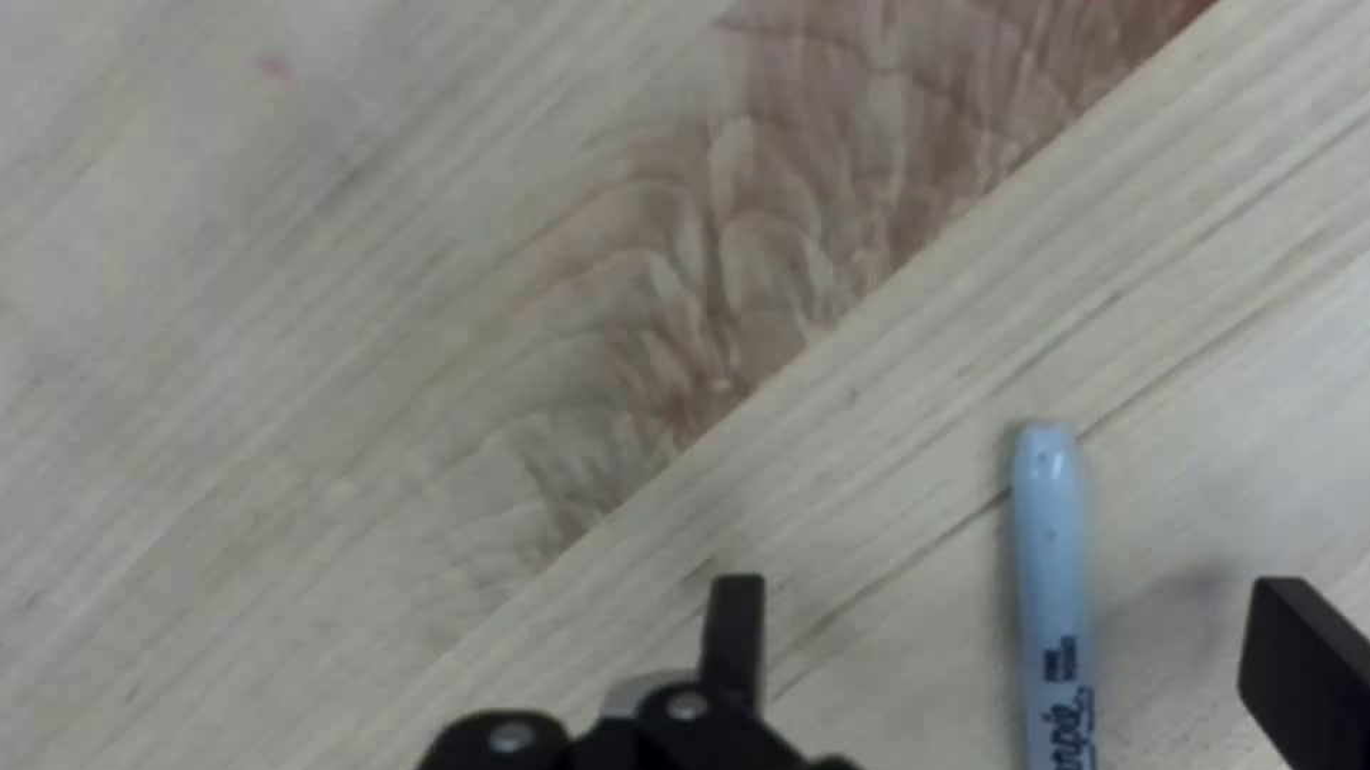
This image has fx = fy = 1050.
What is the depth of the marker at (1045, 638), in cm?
17.0
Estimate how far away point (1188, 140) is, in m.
0.149
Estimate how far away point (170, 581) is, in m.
0.168
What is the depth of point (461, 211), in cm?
15.0
